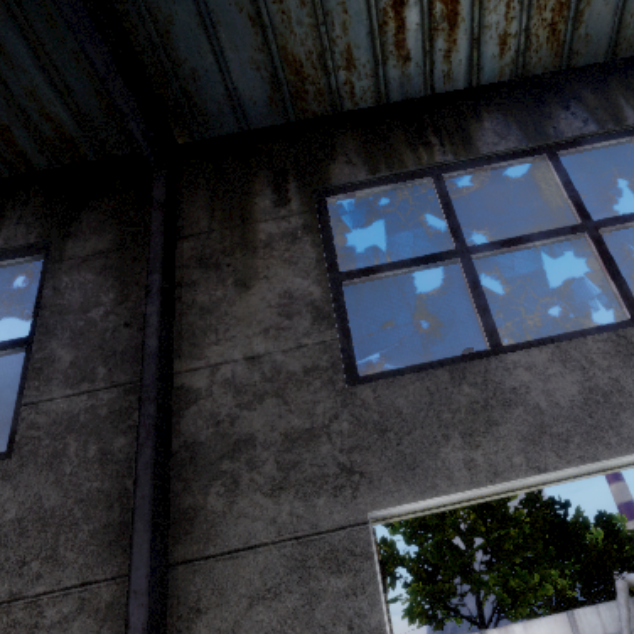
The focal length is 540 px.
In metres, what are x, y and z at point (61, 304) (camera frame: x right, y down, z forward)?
(-2.07, -0.09, 4.85)

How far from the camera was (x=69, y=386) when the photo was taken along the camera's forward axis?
4.37 metres

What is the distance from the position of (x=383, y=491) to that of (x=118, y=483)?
1.80m

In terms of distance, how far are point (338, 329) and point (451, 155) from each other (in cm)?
208

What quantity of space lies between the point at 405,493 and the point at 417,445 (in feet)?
1.06

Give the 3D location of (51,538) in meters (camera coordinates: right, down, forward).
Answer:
(-1.68, 1.44, 3.73)

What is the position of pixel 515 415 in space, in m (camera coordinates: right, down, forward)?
(1.36, 0.68, 3.50)

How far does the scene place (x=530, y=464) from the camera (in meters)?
3.30

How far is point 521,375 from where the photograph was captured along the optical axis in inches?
144

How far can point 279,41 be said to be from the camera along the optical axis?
5.07m

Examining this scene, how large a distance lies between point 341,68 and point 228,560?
14.4 ft

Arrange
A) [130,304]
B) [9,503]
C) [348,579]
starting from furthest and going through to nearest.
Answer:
[130,304], [9,503], [348,579]

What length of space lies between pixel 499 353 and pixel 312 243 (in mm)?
1850

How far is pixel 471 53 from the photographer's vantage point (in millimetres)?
5219

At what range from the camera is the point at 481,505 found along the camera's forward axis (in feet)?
63.9

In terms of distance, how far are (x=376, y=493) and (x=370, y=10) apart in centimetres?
415

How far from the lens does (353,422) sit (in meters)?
3.72

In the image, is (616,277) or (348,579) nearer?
(348,579)

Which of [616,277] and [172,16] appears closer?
[616,277]

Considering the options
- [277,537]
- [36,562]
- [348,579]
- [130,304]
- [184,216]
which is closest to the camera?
[348,579]

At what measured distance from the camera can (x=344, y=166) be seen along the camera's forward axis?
5.16 metres

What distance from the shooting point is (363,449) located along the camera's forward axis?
3.60 meters

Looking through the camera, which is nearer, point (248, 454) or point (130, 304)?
point (248, 454)
